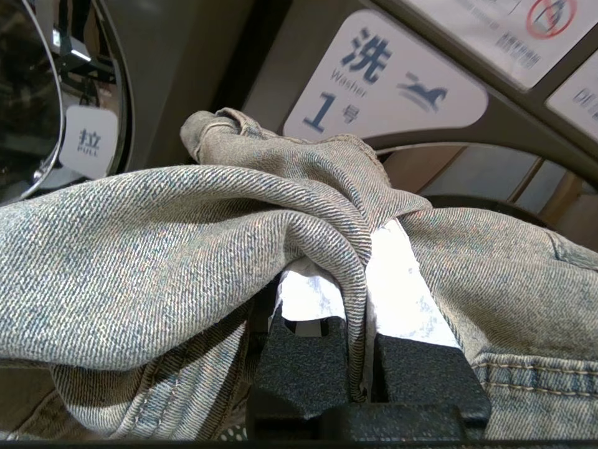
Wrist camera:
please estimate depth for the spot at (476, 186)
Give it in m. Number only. 0.423
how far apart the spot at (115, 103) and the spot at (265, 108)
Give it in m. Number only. 0.165
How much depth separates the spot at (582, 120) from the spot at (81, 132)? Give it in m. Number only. 0.109
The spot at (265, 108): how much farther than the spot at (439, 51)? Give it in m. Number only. 0.079
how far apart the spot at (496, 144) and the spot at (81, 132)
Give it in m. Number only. 0.440
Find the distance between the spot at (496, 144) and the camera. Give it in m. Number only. 0.381
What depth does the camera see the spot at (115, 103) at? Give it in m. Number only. 0.438
